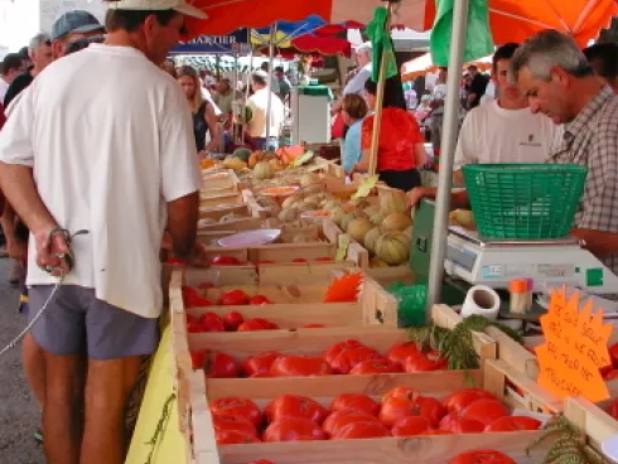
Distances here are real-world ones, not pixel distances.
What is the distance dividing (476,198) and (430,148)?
13.8 metres

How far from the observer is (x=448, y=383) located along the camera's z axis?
2448 millimetres

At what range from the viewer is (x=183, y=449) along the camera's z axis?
222 centimetres

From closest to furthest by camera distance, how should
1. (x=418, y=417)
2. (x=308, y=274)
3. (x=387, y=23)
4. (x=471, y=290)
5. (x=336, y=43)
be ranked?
(x=418, y=417), (x=471, y=290), (x=308, y=274), (x=387, y=23), (x=336, y=43)

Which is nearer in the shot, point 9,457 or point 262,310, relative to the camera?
point 262,310

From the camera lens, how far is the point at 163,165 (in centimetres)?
324

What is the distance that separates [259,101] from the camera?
18351 mm

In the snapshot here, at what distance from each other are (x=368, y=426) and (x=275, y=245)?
2.30m

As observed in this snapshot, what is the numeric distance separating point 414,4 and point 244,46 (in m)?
12.4

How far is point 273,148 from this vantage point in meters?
17.9

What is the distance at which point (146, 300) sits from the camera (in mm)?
3247

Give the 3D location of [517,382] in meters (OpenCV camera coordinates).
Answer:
(0.52, 0.37, 2.26)

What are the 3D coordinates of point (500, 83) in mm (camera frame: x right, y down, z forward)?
(1162, -901, 5469)

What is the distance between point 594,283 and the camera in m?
2.89

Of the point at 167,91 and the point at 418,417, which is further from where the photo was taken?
the point at 167,91

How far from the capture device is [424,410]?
2.29m

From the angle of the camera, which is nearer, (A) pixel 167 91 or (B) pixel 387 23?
(A) pixel 167 91

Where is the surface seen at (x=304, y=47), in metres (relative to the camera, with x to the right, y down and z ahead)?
(-0.09, -3.62, 17.62)

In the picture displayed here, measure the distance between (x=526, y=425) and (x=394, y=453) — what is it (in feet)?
1.16

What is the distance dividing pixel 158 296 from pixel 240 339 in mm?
555

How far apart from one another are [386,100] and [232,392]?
683cm

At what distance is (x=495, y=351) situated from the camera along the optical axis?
2.44m

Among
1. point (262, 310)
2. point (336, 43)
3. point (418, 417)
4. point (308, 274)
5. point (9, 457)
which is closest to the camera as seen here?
point (418, 417)
